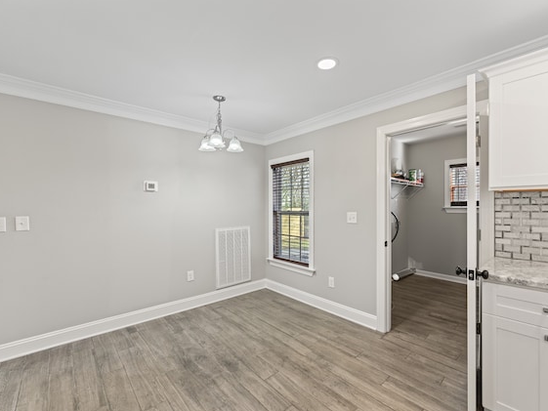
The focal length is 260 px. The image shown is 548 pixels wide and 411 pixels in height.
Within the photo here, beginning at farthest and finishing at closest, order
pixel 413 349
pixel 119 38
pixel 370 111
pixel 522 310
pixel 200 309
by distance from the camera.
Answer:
pixel 200 309, pixel 370 111, pixel 413 349, pixel 119 38, pixel 522 310

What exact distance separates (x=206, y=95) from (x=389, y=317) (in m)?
3.00

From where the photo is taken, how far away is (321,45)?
1780 millimetres

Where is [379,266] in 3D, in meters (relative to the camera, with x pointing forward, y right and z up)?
(2.65, 1.12, -0.64)

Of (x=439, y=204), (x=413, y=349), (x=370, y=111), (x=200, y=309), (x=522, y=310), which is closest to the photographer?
(x=522, y=310)

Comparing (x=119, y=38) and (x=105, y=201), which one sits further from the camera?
(x=105, y=201)

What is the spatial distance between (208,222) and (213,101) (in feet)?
5.27

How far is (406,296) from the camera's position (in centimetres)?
367

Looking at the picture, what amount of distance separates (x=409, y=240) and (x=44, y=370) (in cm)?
534

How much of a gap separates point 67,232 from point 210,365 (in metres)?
1.92

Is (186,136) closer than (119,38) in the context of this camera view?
No

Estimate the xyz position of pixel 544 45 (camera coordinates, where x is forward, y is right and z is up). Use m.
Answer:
(1.67, 1.86, 1.10)

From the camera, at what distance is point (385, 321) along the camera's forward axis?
103 inches

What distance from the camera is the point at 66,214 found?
2.64m

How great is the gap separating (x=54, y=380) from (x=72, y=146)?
81.2 inches

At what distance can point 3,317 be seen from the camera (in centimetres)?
235

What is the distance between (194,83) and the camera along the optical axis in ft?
7.78

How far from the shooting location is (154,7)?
147 cm

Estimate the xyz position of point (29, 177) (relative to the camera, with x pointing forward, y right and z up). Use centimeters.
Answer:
(245, -225, 26)

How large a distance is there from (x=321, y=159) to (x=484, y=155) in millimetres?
1711

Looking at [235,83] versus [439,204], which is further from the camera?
[439,204]

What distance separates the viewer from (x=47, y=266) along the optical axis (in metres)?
2.54

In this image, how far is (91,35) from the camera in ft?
5.69
